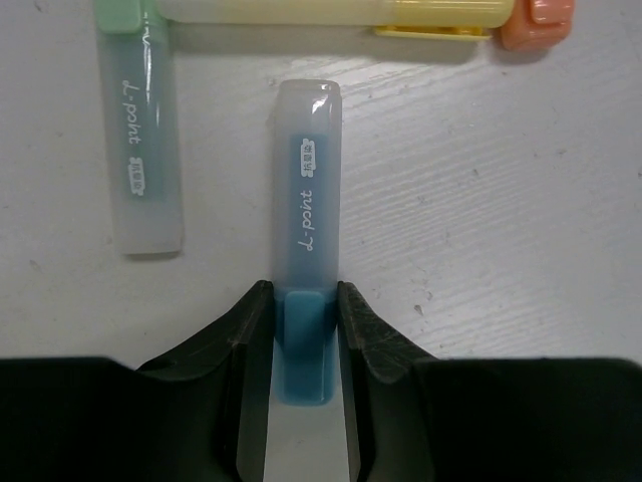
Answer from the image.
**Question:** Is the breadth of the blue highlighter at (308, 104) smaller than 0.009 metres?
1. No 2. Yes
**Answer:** 1

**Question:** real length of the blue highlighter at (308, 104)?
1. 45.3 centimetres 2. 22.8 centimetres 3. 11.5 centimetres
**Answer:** 3

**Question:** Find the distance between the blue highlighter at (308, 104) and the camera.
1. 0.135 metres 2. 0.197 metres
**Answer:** 1

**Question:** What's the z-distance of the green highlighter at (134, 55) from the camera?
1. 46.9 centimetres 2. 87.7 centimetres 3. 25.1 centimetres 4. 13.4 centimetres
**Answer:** 4

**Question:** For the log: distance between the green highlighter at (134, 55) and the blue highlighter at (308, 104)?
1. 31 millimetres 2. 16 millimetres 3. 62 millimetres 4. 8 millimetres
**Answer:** 3

